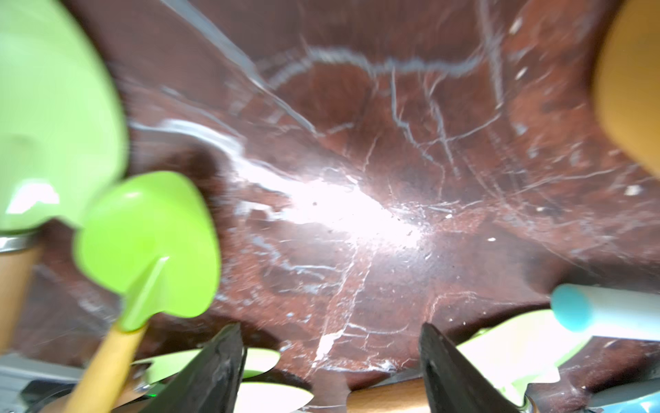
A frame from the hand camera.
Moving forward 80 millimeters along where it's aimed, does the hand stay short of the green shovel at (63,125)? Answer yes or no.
no
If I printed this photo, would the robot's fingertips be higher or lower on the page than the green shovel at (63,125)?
The robot's fingertips are lower in the photo.
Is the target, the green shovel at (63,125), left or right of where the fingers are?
My answer: left.
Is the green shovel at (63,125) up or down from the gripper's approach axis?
Move the gripper up.
